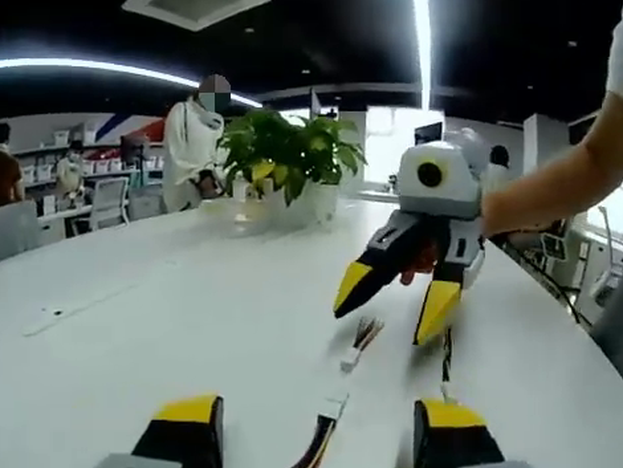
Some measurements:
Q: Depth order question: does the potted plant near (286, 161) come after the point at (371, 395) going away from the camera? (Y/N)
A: Y
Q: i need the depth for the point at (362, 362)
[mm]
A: ~185 mm
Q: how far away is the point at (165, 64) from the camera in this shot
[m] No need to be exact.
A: ~3.30 m
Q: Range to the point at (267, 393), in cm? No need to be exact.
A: ~15 cm
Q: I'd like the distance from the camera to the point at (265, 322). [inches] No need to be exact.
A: ~10 in
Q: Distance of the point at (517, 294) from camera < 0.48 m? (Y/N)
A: Y
